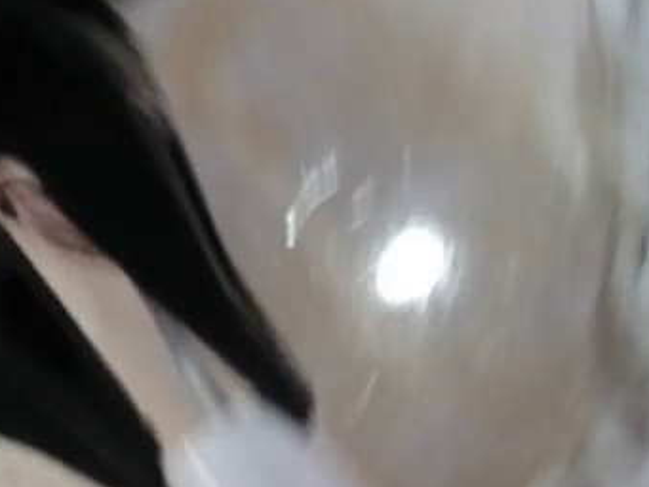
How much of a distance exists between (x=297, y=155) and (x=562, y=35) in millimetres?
94

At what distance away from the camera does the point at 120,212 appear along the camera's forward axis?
153mm

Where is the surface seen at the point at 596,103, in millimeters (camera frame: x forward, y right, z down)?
(300, 86, -43)

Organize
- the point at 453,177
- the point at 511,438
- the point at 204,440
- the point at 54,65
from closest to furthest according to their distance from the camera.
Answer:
the point at 54,65, the point at 204,440, the point at 511,438, the point at 453,177

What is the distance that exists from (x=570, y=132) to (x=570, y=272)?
0.045m

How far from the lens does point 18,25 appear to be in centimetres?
14.1

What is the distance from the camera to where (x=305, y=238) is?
0.289 meters

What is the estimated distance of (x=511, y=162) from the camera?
0.968ft

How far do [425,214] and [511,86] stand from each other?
5.0 centimetres

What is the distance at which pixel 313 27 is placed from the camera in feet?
1.012

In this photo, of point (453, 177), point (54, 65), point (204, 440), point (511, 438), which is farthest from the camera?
point (453, 177)

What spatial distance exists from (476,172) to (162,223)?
157mm

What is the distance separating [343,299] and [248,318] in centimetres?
11.5

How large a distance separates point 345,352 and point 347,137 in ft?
0.218

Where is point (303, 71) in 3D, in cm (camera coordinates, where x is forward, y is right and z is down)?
(30.4, -0.6, -5.4)

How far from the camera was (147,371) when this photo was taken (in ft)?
0.913

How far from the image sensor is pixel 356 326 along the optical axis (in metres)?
0.282

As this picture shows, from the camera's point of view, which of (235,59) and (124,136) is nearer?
(124,136)

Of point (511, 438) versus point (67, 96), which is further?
point (511, 438)

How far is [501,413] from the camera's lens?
0.275m

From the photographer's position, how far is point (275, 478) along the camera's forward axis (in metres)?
0.178

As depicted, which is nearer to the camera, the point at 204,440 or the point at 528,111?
the point at 204,440

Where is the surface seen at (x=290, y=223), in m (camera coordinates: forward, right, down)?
(0.291, -0.010, -0.006)
